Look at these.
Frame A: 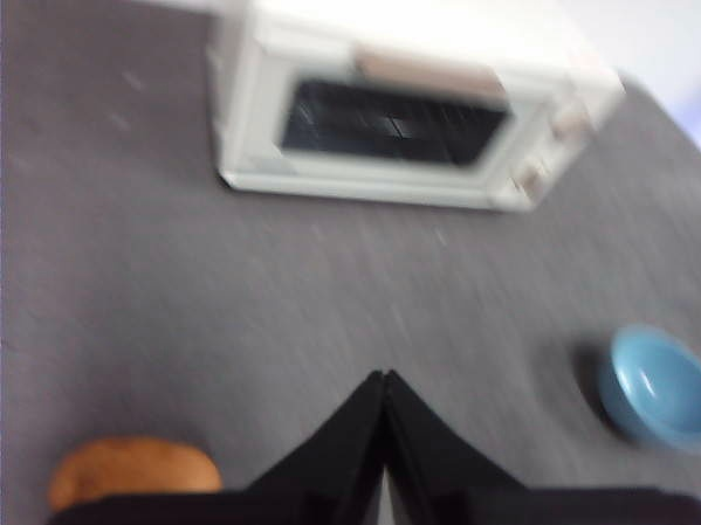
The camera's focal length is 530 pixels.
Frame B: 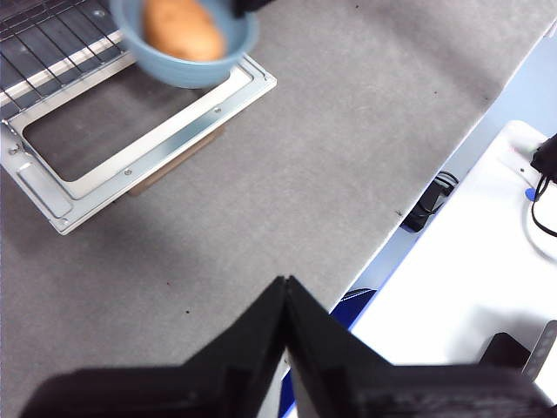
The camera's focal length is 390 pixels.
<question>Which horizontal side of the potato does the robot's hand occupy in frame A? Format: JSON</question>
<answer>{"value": "right"}</answer>
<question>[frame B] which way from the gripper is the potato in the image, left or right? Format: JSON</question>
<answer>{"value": "left"}</answer>
